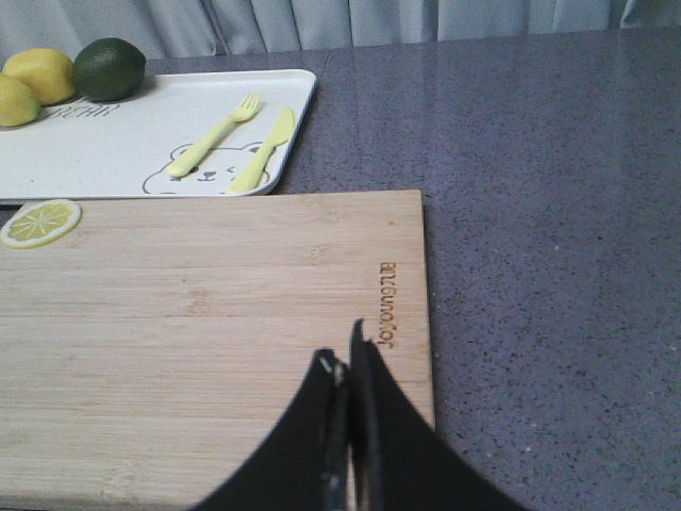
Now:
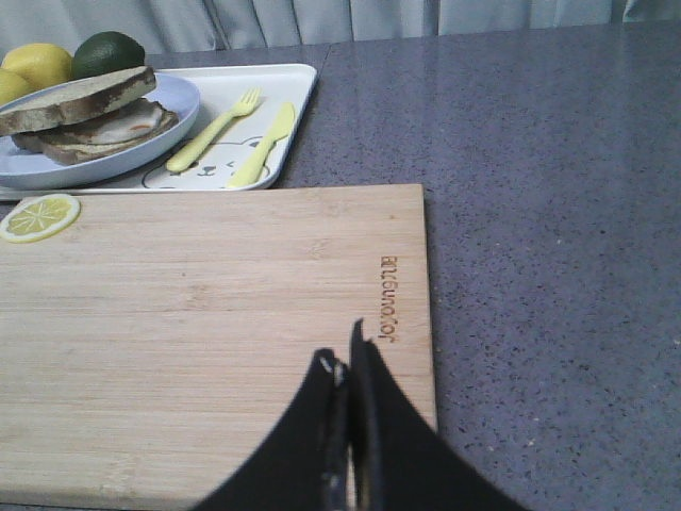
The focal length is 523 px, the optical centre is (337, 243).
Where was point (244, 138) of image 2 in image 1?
[244, 144]
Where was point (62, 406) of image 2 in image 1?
[63, 411]
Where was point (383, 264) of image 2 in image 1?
[382, 270]
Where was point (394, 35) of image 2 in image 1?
[393, 41]
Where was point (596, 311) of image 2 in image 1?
[593, 317]
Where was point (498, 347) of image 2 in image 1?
[496, 353]
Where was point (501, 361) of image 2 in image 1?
[499, 367]
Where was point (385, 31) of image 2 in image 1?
[385, 37]
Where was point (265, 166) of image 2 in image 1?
[265, 172]
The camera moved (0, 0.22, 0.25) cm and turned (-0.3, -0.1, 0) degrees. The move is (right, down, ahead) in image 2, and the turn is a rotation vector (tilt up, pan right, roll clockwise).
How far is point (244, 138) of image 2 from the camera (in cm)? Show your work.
Same point in image 1: (244, 144)
Lens distortion: small
Corrected for the turn = (244, 144) rotated by (0.3, 0.1, 0) degrees = (245, 141)
Disparity in y = 141 - 138 = 3 px, too small to triangulate
Estimated depth: about 51.2 cm
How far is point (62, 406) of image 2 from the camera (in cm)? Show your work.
Same point in image 1: (63, 411)
Lens distortion: small
Corrected for the turn = (63, 411) rotated by (0.3, 0.1, 0) degrees = (65, 408)
Disparity in x = 65 - 62 = 3 px, too small to triangulate
Estimated depth: about 27.4 cm
